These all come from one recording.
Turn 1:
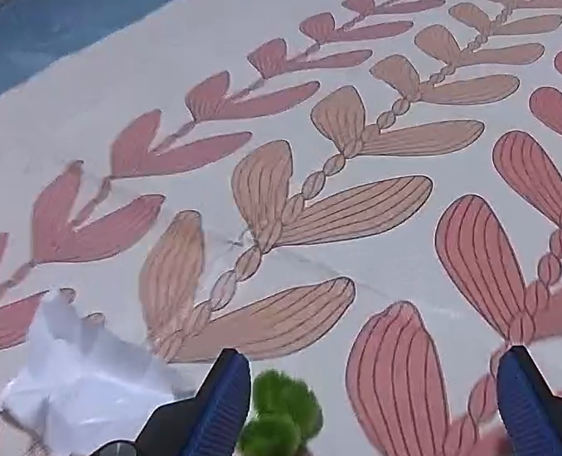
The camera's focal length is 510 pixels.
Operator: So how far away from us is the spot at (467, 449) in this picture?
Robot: 0.129 m.
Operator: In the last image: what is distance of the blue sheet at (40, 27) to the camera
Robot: 0.716 m.
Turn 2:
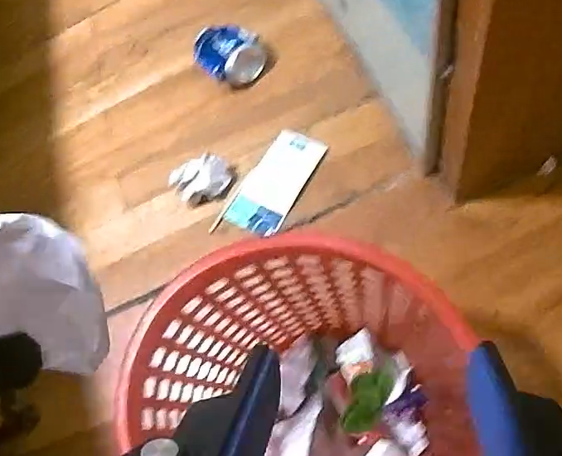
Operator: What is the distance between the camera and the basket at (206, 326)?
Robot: 0.471 m.
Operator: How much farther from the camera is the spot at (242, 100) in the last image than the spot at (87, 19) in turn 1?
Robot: 0.149 m.
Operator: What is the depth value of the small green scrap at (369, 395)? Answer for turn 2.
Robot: 0.537 m.
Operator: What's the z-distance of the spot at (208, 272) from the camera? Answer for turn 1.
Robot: 0.217 m.
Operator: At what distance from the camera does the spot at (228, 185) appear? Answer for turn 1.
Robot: 0.262 m.
